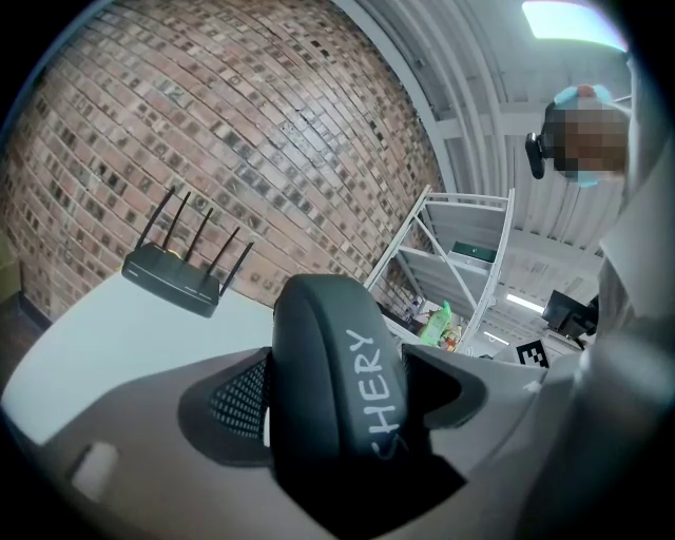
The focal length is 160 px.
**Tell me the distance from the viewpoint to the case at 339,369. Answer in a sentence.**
From the viewpoint of this photo, the case at 339,369 is 0.069 m away.

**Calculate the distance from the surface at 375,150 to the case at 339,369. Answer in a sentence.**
distance from the surface at 375,150 to the case at 339,369 is roughly 0.977 m

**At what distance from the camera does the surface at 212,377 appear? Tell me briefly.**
The depth at the surface at 212,377 is 0.051 m.

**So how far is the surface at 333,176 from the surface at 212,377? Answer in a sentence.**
A straight line from the surface at 333,176 to the surface at 212,377 would be 0.760 m long.

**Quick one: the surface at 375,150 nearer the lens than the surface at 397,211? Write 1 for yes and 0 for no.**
1

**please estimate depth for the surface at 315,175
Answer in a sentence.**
The z-distance from the camera to the surface at 315,175 is 0.609 m.

